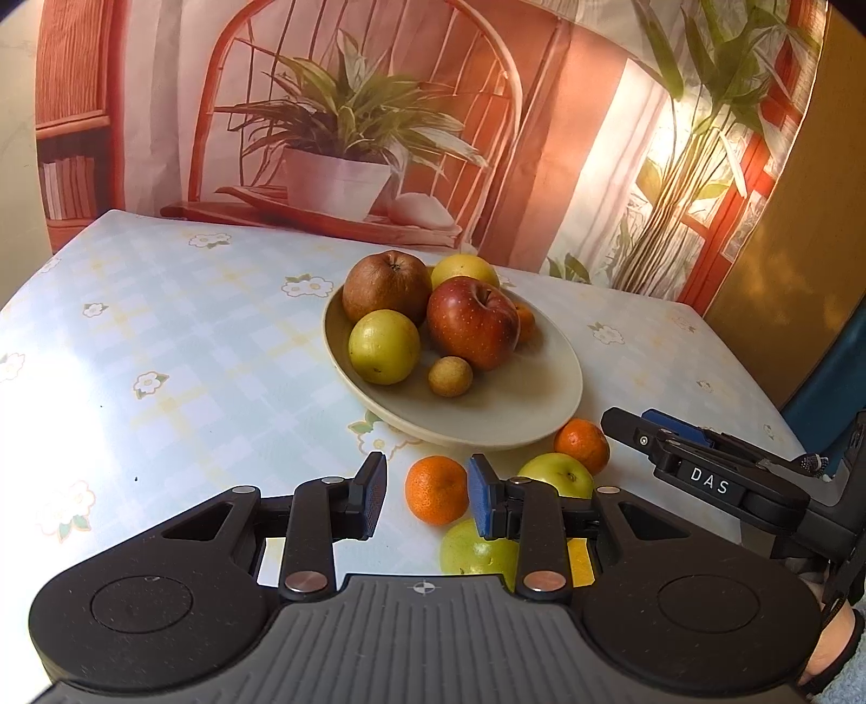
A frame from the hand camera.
A robot reported the paler green apple seen at (464, 553) as the less distant object compared with the red apple seen at (473, 324). Was that report accurate?
yes
Moving the yellow fruit seen at (458, 265) and the paler green apple seen at (464, 553) only sideways so that one eclipses the other as seen from the camera, which does the eclipsing, the paler green apple seen at (464, 553) or the yellow fruit seen at (458, 265)?
the paler green apple
